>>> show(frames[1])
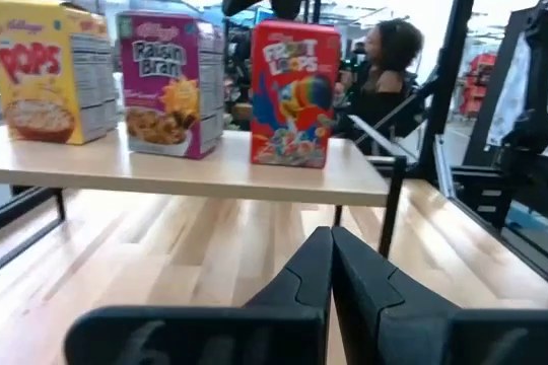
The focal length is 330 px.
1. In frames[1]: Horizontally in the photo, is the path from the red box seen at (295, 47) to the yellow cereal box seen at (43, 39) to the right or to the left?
left
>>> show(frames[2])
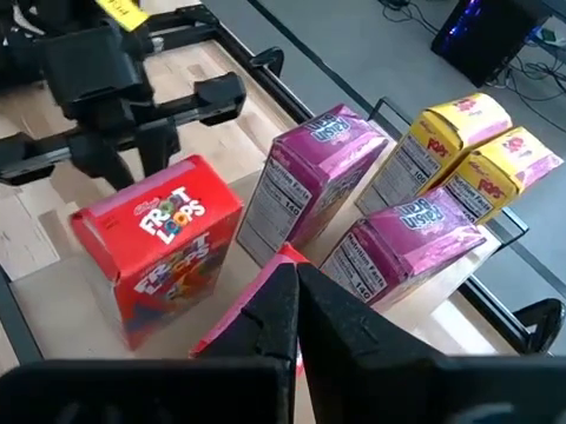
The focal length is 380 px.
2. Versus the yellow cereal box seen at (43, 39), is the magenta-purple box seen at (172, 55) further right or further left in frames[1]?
right
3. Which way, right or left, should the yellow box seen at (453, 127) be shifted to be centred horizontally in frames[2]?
left
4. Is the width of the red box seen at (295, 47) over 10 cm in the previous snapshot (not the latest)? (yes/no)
no
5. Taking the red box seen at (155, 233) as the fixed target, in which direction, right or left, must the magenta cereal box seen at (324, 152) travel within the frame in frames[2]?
left
